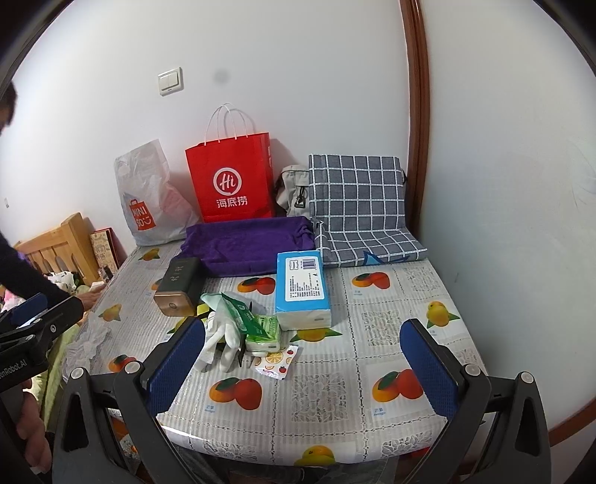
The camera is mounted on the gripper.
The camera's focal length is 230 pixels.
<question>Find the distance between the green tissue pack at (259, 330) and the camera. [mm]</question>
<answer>342 millimetres</answer>
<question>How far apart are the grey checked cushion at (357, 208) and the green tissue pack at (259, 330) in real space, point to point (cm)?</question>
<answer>41.2 centimetres</answer>
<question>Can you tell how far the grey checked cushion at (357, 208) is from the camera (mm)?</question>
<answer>597 millimetres</answer>
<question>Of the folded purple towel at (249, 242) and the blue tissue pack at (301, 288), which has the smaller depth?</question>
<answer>the blue tissue pack</answer>
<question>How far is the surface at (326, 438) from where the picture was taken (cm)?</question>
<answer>23.1 centimetres</answer>
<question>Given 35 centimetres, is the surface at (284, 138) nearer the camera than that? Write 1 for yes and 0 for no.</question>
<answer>0</answer>
